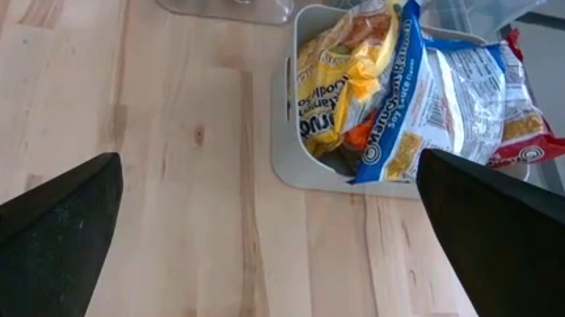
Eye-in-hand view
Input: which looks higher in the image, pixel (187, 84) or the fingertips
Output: Pixel (187, 84).
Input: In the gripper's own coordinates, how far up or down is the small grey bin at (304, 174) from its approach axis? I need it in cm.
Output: 11.3 cm down.
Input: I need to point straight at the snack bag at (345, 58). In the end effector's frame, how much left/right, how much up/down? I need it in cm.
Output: 6.5 cm to the right, 2.3 cm down.
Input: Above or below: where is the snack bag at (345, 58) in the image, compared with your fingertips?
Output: Above.
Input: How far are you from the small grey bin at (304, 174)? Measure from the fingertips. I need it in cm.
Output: About 22.9 cm.
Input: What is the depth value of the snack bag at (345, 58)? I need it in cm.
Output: About 31.0 cm.
